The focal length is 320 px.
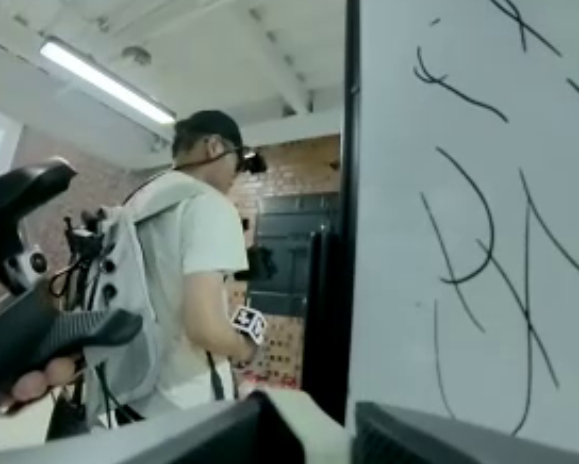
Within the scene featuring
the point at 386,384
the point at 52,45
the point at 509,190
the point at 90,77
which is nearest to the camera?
the point at 509,190

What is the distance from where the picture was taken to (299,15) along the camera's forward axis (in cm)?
200.0

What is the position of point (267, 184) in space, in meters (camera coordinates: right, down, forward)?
(-0.204, -0.433, 2.880)

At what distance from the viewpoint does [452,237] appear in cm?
14.2

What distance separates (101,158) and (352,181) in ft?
13.752

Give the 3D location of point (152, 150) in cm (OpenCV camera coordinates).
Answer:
(-171.2, -102.1, 380.9)

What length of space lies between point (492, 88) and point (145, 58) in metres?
2.383

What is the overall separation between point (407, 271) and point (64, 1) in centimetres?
289.3

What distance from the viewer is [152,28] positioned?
6.989 feet

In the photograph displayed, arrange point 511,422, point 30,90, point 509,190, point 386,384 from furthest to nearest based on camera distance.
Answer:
point 30,90
point 386,384
point 509,190
point 511,422

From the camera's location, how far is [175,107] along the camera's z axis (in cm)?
322.3

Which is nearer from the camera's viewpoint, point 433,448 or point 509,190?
point 433,448

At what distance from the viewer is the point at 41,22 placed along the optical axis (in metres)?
1.952

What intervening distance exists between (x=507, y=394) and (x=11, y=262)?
0.305 m

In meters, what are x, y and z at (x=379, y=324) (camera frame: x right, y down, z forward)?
(0.052, 0.053, 0.176)

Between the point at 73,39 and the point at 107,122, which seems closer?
the point at 73,39

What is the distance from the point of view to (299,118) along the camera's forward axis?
292.2 cm

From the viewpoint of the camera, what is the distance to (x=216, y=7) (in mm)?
1684

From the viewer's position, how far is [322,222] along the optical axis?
1.702m

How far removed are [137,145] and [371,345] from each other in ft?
13.472

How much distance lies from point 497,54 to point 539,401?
15.5 centimetres

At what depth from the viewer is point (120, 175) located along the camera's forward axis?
4.042 metres

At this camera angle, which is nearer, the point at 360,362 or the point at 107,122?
the point at 360,362
